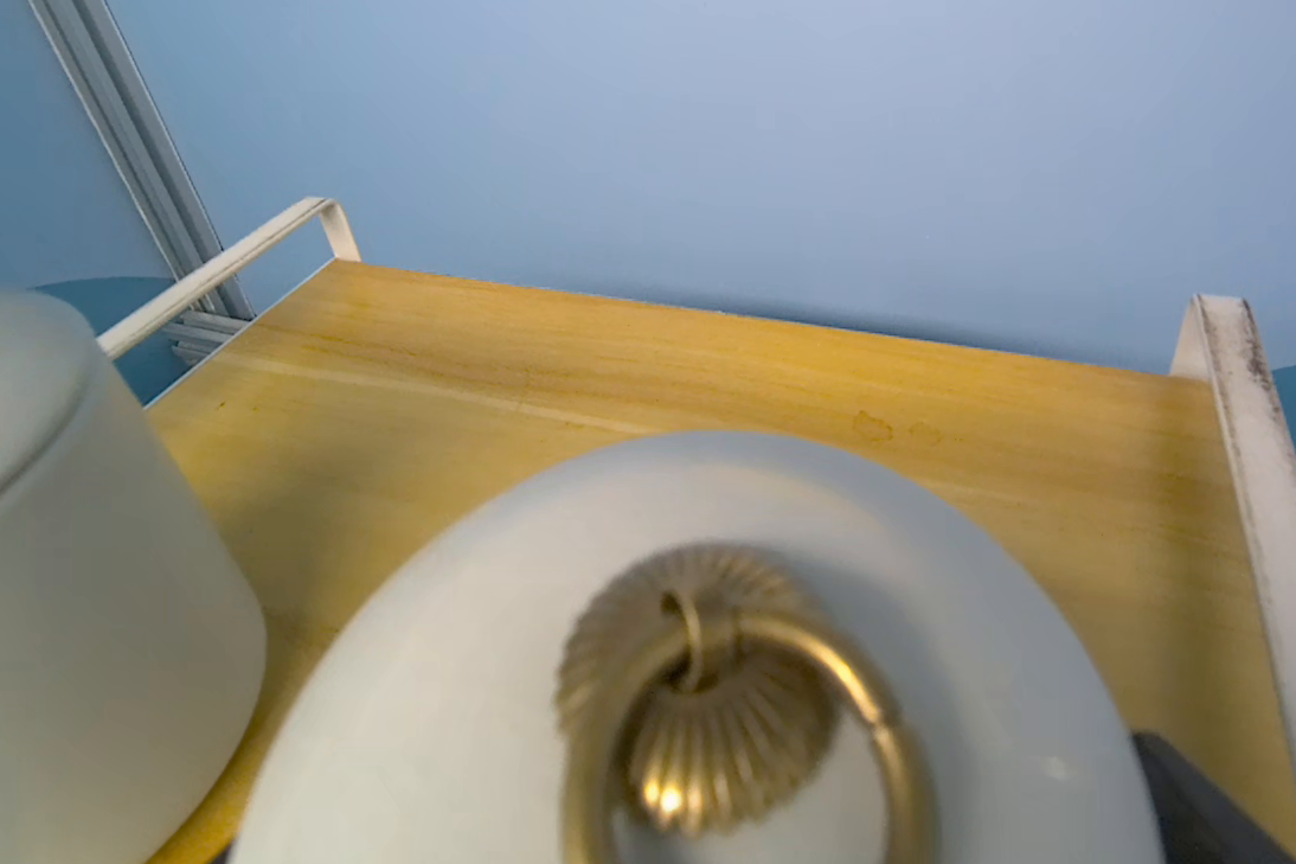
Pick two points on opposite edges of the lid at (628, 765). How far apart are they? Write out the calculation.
Physical size ≈ 7.9 cm
Edges: (265, 765), (1136, 765)
Size in pixels = 1136 - 265 = 871 px
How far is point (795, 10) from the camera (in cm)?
43.5
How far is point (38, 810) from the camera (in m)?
0.119
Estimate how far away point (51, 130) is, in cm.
60.8
